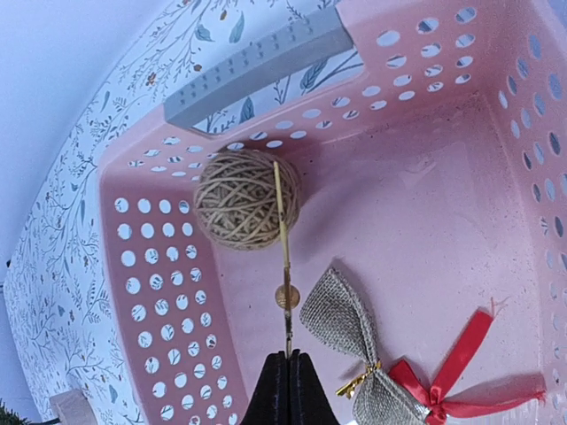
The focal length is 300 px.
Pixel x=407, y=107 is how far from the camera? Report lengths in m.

0.139 meters or so.

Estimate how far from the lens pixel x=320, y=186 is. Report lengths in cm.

It's about 16.8 centimeters away.

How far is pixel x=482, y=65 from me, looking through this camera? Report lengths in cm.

Looks like 10.2 centimeters.

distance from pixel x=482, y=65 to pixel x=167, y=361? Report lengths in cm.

About 21.5 centimeters.

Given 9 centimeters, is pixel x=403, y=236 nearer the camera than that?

No

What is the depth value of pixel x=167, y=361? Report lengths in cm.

Maybe 14.5 centimeters.

